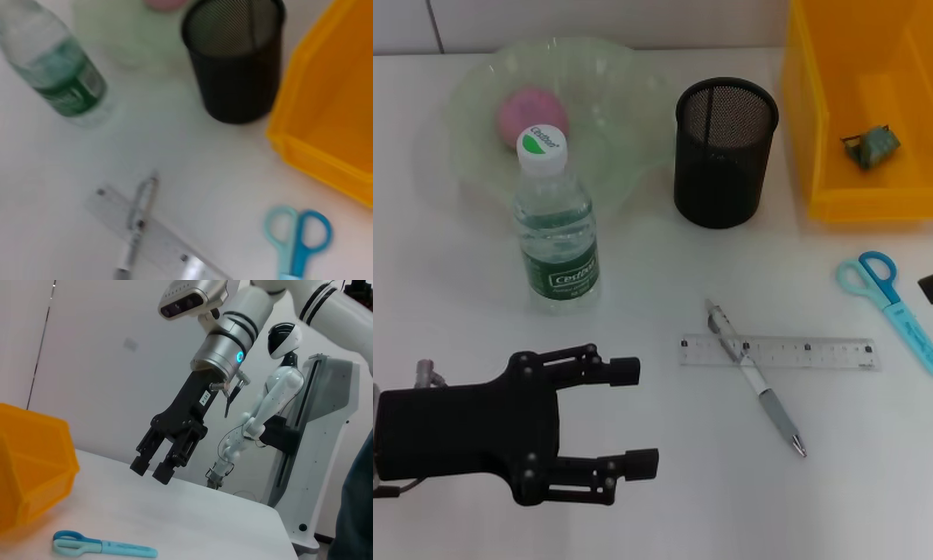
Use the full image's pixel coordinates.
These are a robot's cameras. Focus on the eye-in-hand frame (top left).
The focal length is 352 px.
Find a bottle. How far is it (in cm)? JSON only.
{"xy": [56, 70], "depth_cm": 30.9}
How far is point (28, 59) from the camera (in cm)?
29.6
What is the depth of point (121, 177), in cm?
34.8
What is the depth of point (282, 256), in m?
0.280
